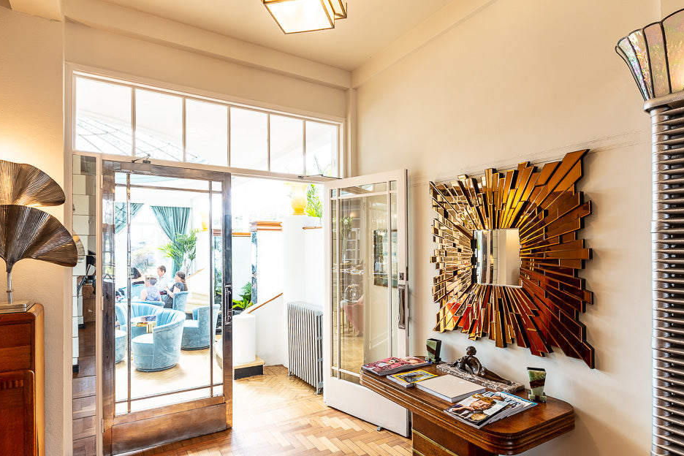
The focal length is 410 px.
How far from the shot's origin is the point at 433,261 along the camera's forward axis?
3.19 meters

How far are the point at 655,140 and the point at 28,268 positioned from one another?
3.48 m

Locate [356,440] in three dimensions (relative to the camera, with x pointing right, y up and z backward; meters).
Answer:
(0.12, -1.71, -3.20)

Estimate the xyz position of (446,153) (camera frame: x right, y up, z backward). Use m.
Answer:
(0.80, 0.56, -3.13)

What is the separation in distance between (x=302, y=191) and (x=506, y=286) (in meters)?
3.37

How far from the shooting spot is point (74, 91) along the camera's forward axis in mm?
3001

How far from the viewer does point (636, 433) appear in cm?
193

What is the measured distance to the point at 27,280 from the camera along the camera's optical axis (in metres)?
2.66

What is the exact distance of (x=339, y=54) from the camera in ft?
12.6

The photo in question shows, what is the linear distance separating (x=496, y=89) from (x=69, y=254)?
9.65 ft

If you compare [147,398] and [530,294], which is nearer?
[530,294]

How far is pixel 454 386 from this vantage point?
2424 millimetres

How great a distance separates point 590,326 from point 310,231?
11.4ft

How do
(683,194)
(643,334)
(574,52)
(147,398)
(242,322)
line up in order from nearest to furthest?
(683,194) < (643,334) < (574,52) < (147,398) < (242,322)

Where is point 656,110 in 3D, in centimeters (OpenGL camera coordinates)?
(119, 44, -154)

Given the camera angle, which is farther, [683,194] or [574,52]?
[574,52]

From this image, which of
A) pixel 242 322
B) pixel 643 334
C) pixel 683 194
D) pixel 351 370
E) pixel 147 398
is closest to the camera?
pixel 683 194

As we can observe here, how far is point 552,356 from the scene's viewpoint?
92.4 inches

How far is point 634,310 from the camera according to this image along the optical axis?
1974 mm

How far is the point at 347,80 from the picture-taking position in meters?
4.19

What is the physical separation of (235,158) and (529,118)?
2341 mm

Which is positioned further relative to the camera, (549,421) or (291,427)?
(291,427)

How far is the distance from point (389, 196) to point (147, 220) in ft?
6.43
